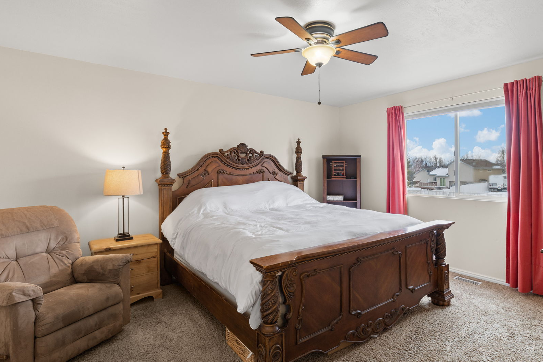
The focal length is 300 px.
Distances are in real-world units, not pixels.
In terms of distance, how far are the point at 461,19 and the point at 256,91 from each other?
288 centimetres

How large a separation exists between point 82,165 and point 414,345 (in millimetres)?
3591

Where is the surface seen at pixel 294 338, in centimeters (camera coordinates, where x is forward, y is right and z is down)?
(187, 15, 96)

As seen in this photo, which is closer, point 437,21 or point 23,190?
point 437,21

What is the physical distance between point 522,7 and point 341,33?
134 centimetres

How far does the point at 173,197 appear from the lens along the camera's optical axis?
12.6ft

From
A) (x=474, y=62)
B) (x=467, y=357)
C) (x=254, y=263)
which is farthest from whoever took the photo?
(x=474, y=62)

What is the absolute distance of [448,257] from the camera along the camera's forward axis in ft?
12.8

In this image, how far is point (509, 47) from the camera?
8.86 ft

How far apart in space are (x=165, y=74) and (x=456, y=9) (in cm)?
319

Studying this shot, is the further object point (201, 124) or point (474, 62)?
point (201, 124)

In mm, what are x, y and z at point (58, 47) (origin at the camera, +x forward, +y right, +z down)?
(3053, -2029, -1289)

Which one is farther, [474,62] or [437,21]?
[474,62]

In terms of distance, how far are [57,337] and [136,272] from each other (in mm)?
1065

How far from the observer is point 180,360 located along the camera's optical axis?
2.24 metres

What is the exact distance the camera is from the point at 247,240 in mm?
2170

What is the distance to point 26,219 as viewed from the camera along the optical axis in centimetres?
262

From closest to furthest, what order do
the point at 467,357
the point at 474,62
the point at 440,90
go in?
the point at 467,357 < the point at 474,62 < the point at 440,90

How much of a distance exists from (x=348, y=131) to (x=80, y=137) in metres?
3.97

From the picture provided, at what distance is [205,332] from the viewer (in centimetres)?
259

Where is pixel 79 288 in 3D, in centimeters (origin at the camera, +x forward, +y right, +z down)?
(240, -140, 79)

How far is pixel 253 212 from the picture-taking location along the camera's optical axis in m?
3.65

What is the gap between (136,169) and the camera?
11.9ft
